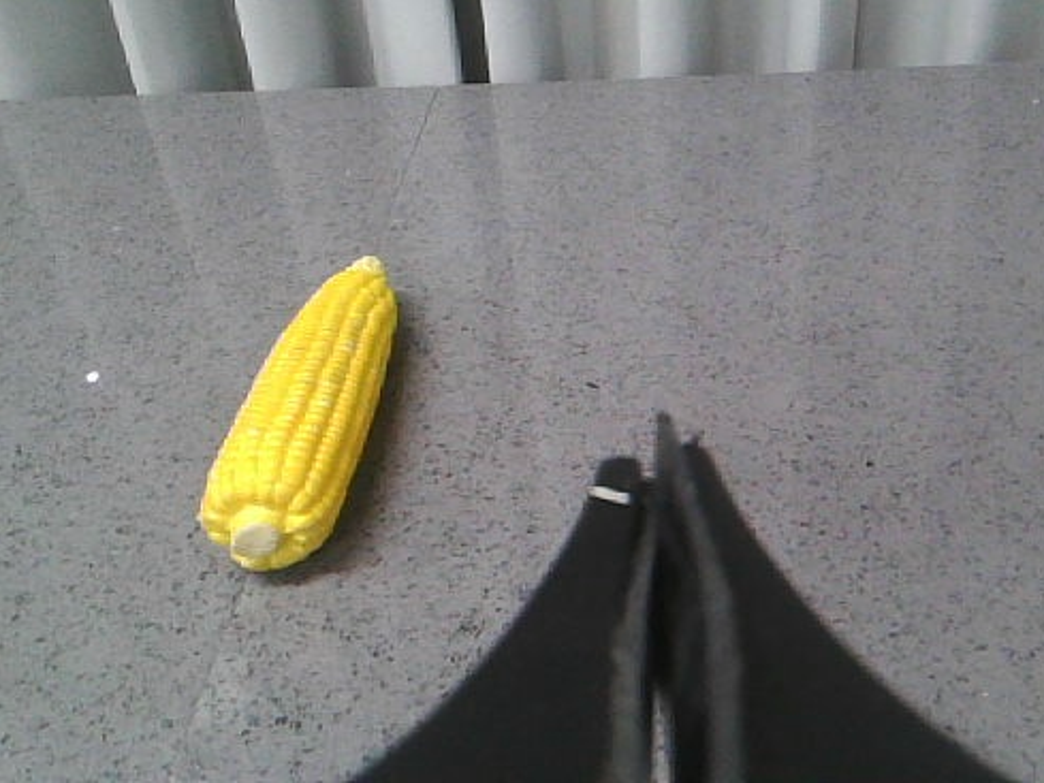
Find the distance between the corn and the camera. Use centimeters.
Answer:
I'd estimate 36.5 cm.
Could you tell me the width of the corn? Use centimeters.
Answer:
About 4.6 cm.
